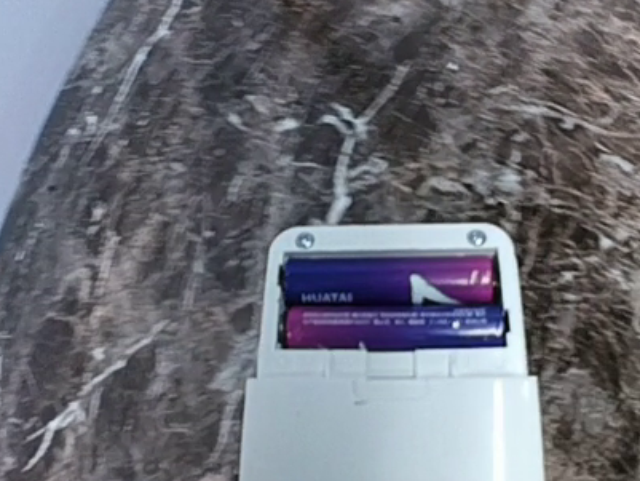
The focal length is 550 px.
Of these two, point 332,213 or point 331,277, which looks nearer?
point 331,277

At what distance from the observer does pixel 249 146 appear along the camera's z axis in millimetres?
322

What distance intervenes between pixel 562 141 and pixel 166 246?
0.757 feet

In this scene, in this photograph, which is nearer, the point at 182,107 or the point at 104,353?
the point at 104,353

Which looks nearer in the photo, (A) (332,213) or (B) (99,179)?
(A) (332,213)

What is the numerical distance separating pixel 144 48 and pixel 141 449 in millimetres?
329

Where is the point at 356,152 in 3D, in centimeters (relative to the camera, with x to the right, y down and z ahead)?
(1.9, -4.5, 28.0)

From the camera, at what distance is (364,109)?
0.946 ft

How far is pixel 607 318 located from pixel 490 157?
0.091m

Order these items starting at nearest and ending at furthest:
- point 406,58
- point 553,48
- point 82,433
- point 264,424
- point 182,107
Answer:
point 264,424 → point 553,48 → point 406,58 → point 82,433 → point 182,107

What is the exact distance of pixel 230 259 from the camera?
295mm

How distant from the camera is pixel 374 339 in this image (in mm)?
103

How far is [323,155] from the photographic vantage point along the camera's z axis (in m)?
0.290

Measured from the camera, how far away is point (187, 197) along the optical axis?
0.334 m

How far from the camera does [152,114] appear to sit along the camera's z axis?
392 millimetres

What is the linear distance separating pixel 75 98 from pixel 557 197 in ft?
1.449

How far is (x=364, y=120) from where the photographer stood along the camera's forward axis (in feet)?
0.936

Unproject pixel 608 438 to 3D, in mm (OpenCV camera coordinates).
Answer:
(105, 73, 172)

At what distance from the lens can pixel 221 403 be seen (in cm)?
26.4

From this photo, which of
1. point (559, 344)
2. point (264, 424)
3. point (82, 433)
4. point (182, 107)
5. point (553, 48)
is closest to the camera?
point (264, 424)

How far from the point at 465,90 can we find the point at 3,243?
41.9 centimetres

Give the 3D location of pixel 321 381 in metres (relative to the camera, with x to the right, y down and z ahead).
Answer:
(0.000, 0.026, 0.098)

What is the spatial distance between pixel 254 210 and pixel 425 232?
19.6cm
